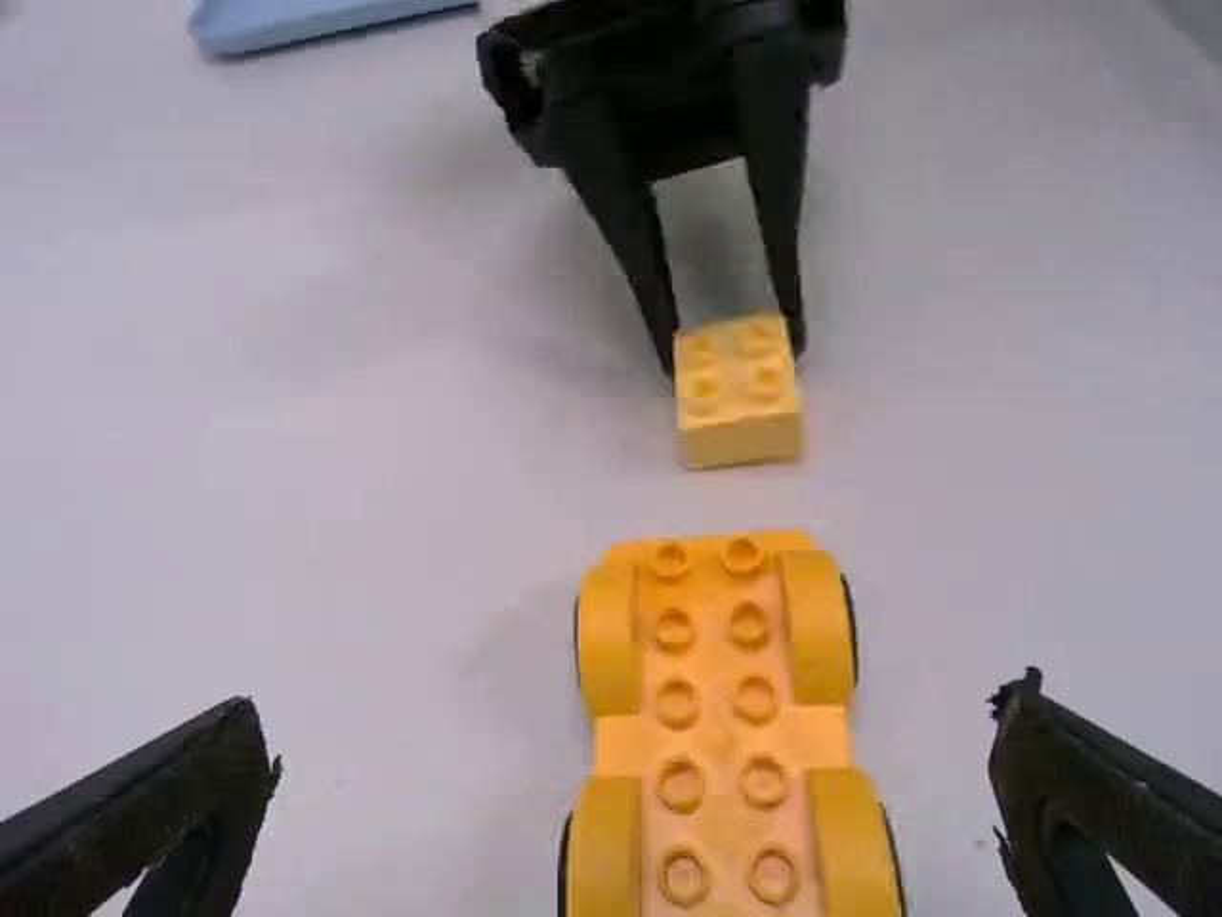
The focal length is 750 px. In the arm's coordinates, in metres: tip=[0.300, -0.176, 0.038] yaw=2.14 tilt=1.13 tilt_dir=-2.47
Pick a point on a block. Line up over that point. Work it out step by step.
Block: at (736, 383)
Where the gripper would land: (694, 827)
Gap right in the picture: about 0.018 m
Gap up in the picture: about 0.111 m
Picture right, in the arm's axes = (cos(yaw), sin(yaw)) = (cos(2.14), sin(2.14)) = (-0.539, 0.842)
Picture up, in the arm's axes = (-sin(yaw), cos(yaw)) = (-0.842, -0.539)
Move = gap right * picture right + gap up * picture up = 0.018 * (-0.539, 0.842) + 0.111 * (-0.842, -0.539) = (-0.103, -0.045) m
Target = tip + move = (0.300, -0.176) + (-0.103, -0.045) = (0.197, -0.221) m
Length of the move = sqrt((-0.103)^2 + (-0.045)^2) = 0.112 m
Lined up to begin with (within 0.02 m)? 0.112 >= 0.02, so no
